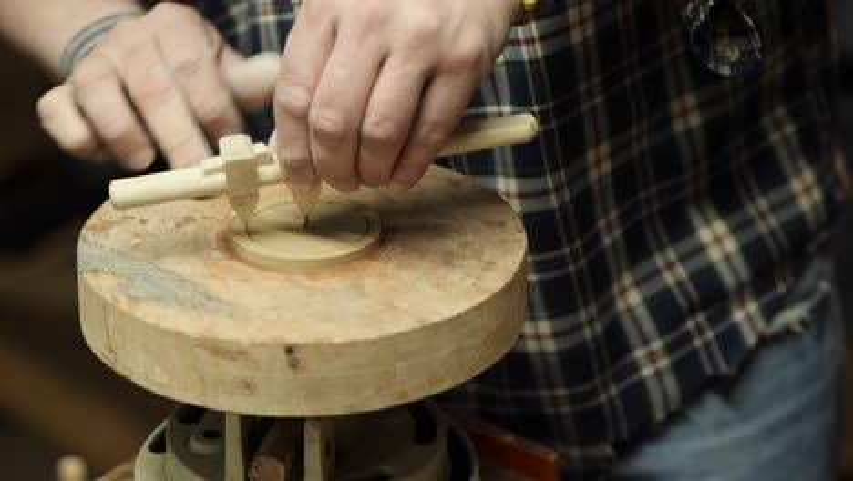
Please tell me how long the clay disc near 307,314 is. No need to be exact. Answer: about 0.3 m
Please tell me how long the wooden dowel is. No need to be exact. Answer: about 0.3 m
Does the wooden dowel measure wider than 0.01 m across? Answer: yes
